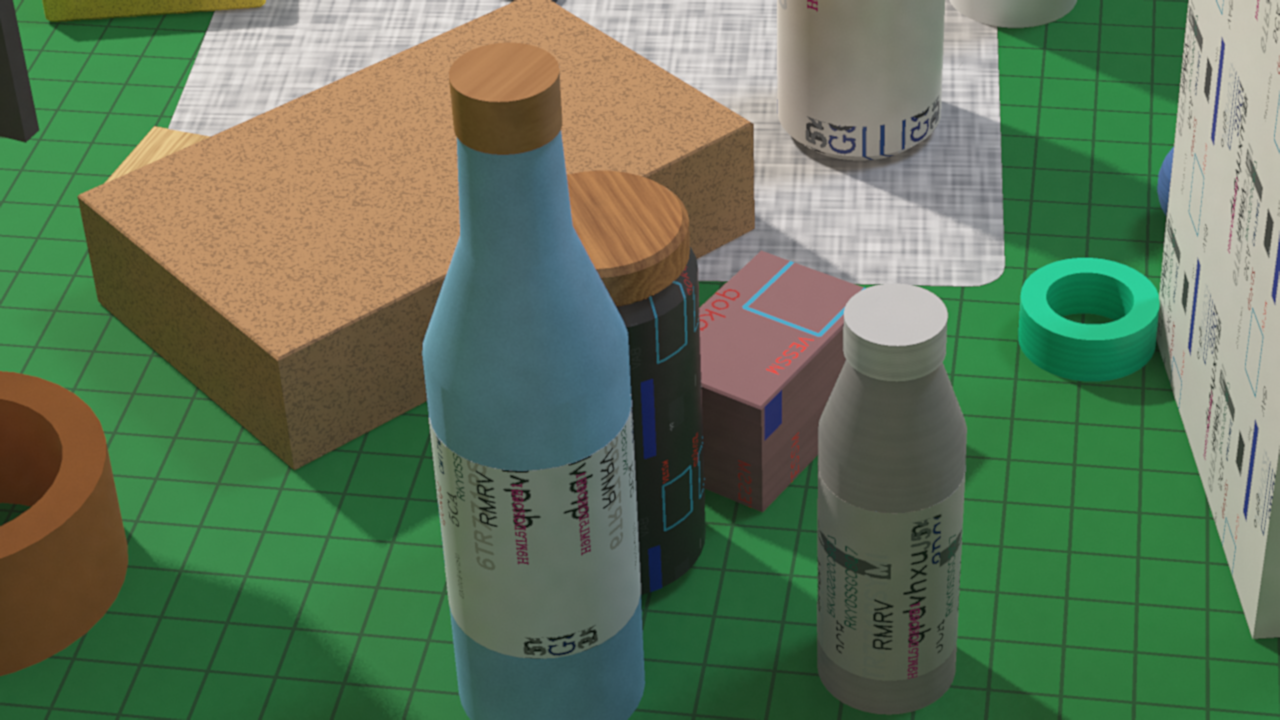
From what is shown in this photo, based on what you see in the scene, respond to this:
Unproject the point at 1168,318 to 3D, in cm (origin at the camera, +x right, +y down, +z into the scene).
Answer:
(19.0, -1.5, 98.9)

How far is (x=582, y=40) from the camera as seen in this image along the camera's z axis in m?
1.097

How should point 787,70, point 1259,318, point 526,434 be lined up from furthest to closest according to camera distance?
point 787,70 → point 1259,318 → point 526,434

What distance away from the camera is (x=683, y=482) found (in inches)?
35.01

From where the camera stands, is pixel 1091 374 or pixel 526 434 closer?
pixel 526 434

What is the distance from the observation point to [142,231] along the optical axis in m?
1.003

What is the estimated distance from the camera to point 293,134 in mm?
1050

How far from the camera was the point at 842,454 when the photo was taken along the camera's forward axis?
2.662 feet

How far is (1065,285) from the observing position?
1.017 m

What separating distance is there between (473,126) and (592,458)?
11.2 cm

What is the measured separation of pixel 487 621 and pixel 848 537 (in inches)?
4.42

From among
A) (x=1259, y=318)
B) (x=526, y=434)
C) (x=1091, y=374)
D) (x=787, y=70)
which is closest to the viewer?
(x=526, y=434)

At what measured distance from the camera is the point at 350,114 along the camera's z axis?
41.73 inches

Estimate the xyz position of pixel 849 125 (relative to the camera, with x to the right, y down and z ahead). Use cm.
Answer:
(8.4, -9.4, 109.6)

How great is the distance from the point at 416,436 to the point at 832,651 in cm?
19.7

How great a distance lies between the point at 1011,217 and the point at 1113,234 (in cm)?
4.0

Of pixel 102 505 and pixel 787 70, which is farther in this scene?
pixel 787 70

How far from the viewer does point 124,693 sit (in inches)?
34.91

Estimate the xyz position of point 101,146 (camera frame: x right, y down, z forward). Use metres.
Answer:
(-0.224, -0.089, 1.142)

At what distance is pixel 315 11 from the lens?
1221mm

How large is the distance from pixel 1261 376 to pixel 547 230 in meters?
0.243

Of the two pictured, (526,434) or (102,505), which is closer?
(526,434)

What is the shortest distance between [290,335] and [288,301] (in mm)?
20
